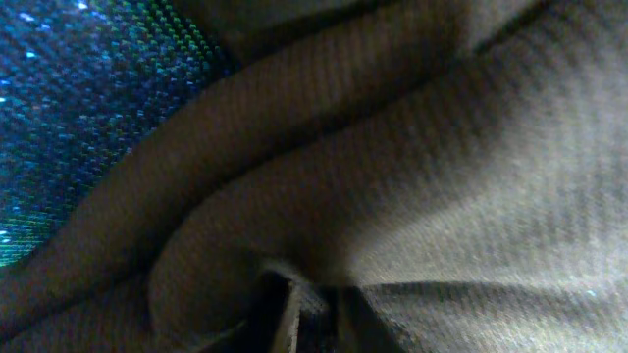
What depth would a depth sensor at the camera report for the spot at pixel (270, 338)? Answer in centimeters.
Answer:
5.9
Could you tell me how far apart the spot at pixel (341, 99) and the spot at pixel (268, 79) really are? Answer in centimeters.
Answer:
1.7
Determine the distance from the spot at pixel (149, 197) to the spot at pixel (323, 81). Answer in centimeters.
Answer:
5.0
Say the depth of the spot at pixel (197, 288). Answer in centimeters.
Answer:
7.3
What's the length of the vector from the spot at pixel (270, 338) to the spot at pixel (381, 55)? Answer in centimeters.
Answer:
6.1
Please report the distance between the lens and the spot at pixel (323, 81). Answer in centimeters.
Answer:
7.0
